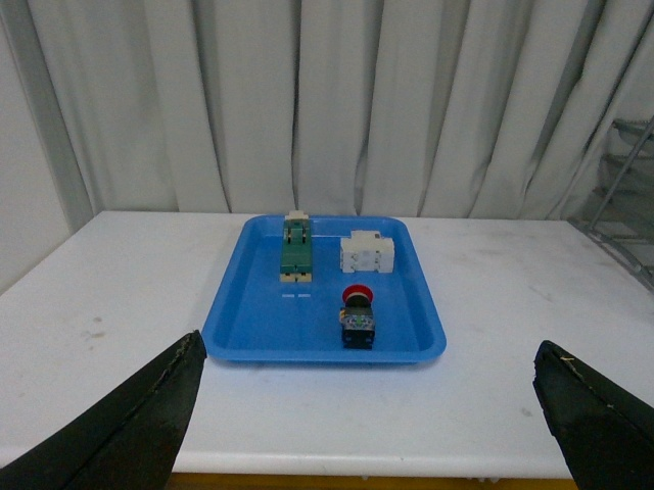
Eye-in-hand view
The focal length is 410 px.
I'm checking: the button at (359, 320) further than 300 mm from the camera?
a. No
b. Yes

b

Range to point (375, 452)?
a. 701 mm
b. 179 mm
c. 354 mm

c

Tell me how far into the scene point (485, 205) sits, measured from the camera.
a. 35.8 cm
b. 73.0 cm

b

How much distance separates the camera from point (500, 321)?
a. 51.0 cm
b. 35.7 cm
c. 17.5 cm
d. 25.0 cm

a

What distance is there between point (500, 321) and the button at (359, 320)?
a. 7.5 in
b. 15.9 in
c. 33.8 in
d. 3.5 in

a

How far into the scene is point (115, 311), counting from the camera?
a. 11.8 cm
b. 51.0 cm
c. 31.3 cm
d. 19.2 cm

b

